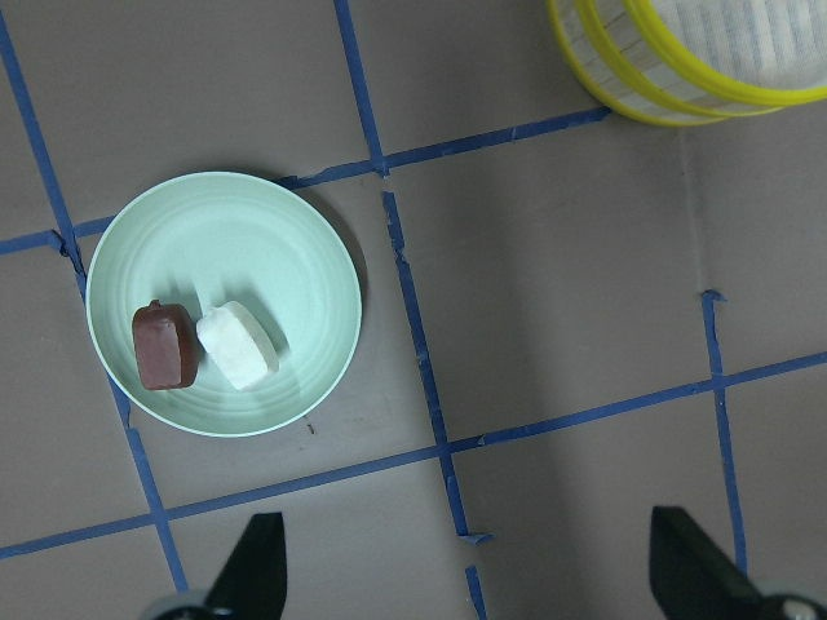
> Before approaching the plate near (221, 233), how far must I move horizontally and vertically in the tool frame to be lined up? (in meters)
Shift 0.163 meters to the left and 0.084 meters up.
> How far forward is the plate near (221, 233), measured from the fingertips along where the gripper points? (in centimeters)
Roughly 30.4 centimeters.
